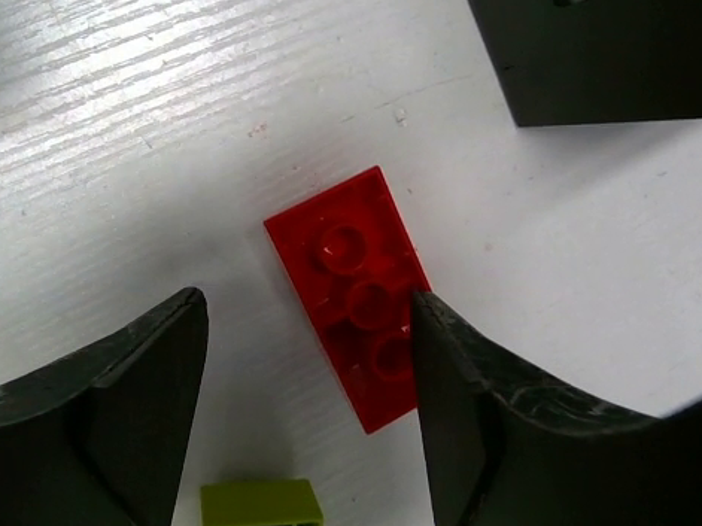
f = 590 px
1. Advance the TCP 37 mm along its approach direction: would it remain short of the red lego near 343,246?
no
